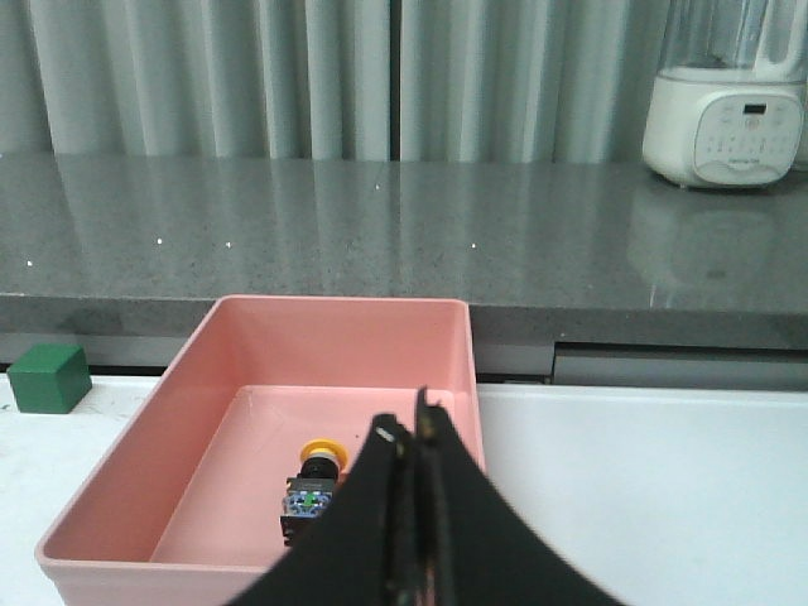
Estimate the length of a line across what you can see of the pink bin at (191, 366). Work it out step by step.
Physical span ~ 35.9 cm
Edges: (39, 545), (470, 322)
Span in pixels = sqrt((470 - 39)**2 + (545 - 322)**2) = 485 px
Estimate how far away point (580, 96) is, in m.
1.152
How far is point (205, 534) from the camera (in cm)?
46.2
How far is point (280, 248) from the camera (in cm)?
75.2
